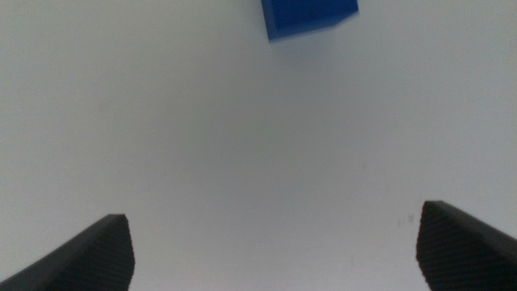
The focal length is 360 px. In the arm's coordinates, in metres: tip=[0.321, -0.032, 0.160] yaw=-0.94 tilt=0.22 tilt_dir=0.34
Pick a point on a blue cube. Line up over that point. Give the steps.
Blue cube: pixel (295, 16)
Going straight down, the gripper lands at: (252, 147)
Offset right in the image ≈ 0.027 m
Offset up in the image ≈ 0.087 m
Image right, in the arm's axes = (cos(yaw), sin(yaw)) = (cos(-0.94), sin(-0.94)) = (0.590, -0.808)
Image up, in the arm's axes = (-sin(yaw), cos(yaw)) = (0.808, 0.590)
Move = offset right * image right + offset up * image up = 0.027 * (0.590, -0.808) + 0.087 * (0.808, 0.590) = (0.086, 0.030) m
New position = tip + move = (0.321, -0.032) + (0.086, 0.030) = (0.407, -0.002) m
Distance to move = sqrt(0.086^2 + 0.030^2) = 0.091 m
Lined up already (within 0.02 m)? 0.091 >= 0.02, so no
